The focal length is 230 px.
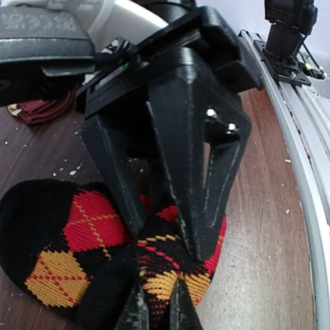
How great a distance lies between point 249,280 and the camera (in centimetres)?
12.2

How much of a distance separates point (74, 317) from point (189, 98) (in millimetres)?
117

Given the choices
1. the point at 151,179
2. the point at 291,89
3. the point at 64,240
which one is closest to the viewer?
the point at 64,240

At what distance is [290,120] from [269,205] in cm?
13.4

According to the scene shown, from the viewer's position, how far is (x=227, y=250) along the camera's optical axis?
0.136 meters

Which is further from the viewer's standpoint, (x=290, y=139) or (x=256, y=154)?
(x=290, y=139)

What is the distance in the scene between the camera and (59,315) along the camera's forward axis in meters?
0.101

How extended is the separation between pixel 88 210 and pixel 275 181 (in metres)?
0.147

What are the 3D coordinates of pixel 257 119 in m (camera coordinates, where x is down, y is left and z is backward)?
(-0.049, -0.101, -0.235)

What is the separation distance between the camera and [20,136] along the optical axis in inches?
7.78

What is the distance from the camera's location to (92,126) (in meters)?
0.113

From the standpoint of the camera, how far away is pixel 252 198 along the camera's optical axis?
0.540 feet

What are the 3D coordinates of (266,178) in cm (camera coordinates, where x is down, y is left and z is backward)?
(1.1, -8.4, -17.9)

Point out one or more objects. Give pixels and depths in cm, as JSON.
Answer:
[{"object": "socks", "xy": [89, 230], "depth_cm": 11.4}]

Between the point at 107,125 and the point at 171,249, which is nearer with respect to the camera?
the point at 171,249

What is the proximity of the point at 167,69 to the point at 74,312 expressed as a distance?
0.399ft

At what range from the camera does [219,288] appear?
119 millimetres

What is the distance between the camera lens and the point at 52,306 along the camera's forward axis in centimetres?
9.5
